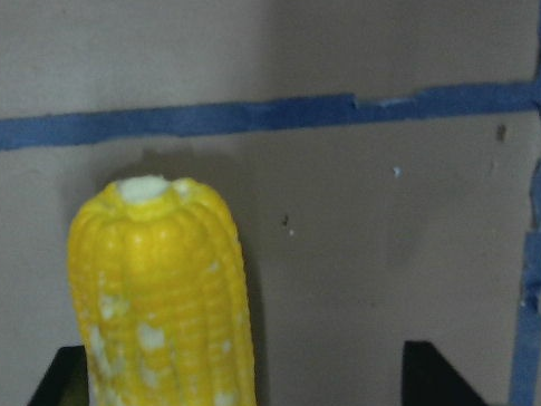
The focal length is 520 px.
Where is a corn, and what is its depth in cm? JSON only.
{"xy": [156, 269], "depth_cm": 13.8}
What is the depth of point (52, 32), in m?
0.149
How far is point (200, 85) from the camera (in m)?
0.154
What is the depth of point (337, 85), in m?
0.155
